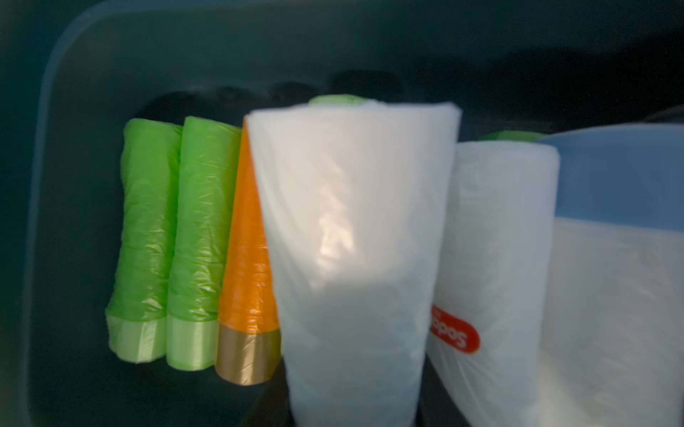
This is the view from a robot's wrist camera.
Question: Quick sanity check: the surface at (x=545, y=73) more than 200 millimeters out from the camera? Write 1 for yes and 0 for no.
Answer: 0

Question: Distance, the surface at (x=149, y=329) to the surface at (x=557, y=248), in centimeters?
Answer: approximately 21.2 centimeters

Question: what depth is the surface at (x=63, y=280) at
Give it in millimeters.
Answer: approximately 132 millimeters

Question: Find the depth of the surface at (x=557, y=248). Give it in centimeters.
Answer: approximately 8.7 centimeters

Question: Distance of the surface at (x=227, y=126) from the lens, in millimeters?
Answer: approximately 143 millimeters

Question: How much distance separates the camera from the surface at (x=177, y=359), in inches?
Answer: approximately 5.6 inches

